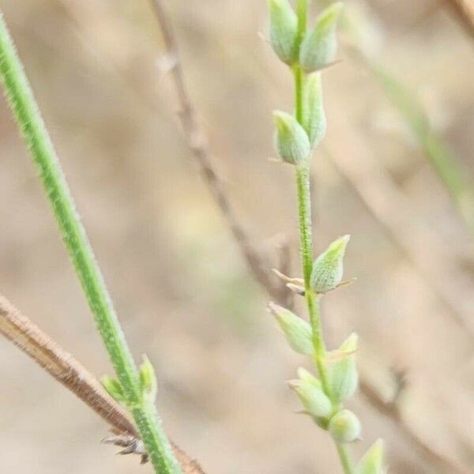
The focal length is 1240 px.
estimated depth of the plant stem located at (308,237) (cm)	9.5
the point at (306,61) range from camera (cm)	9.0
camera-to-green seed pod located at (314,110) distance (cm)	9.3
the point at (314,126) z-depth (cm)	9.3
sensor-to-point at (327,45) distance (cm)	9.1
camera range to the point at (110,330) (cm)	9.5
